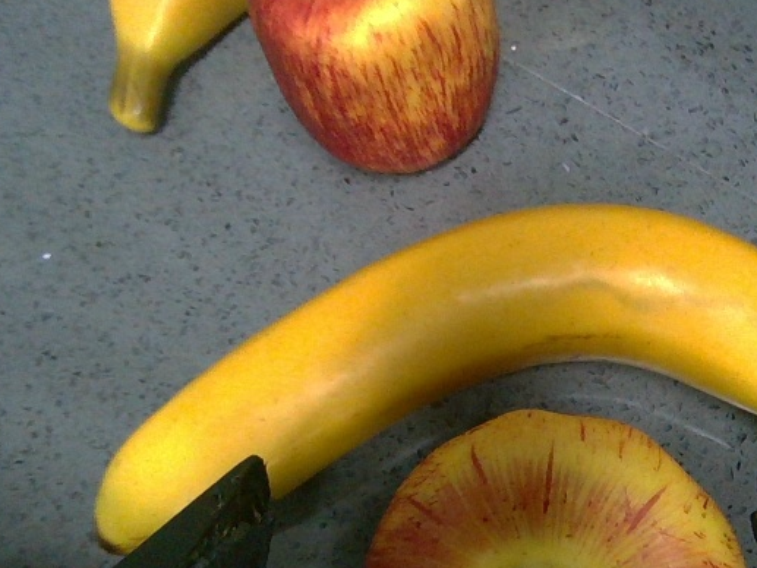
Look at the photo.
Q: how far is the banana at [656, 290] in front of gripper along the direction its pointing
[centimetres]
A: 4.2 centimetres
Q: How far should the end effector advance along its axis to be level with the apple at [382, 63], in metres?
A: 0.082 metres
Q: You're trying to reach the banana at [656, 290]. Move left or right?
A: Right
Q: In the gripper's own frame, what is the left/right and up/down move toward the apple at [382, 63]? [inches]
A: Left: 1.0 inches, up: 2.2 inches
